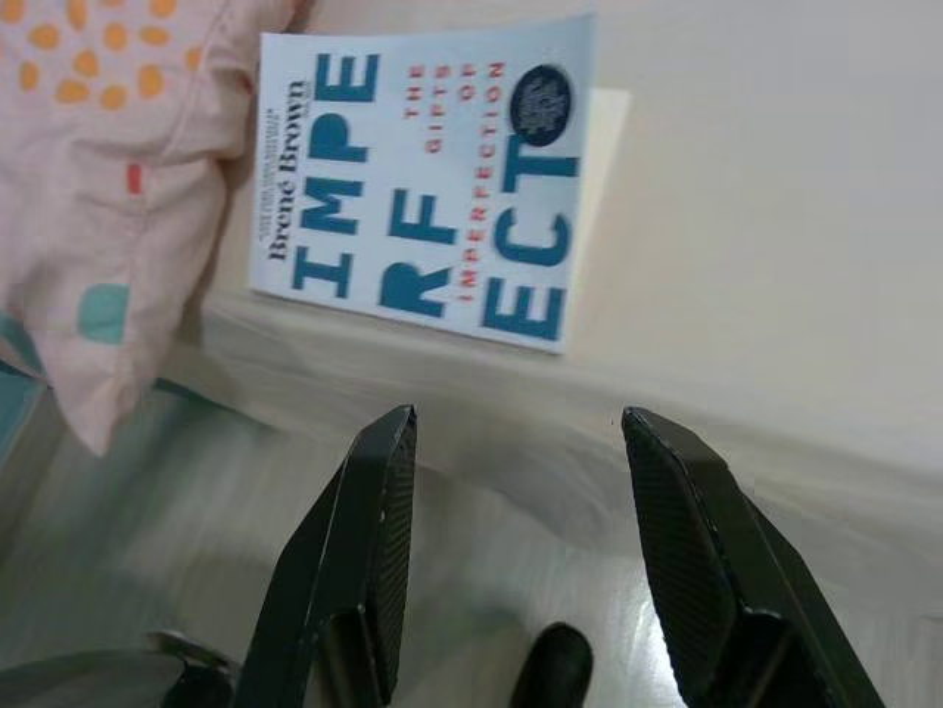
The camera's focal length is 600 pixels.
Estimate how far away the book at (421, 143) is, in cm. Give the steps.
True span ≈ 15.2 cm
Endpoints: (411, 322), (428, 34)
Span in pixels = √((428 − 411)² + (322 − 34)²) = 289 px
Distance = focal length × true span ÷ span in pixels = 600 × 15.2 ÷ 289 = 31.6 cm
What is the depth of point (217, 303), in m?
0.379
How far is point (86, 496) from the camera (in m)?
0.876
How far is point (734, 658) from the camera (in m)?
0.072
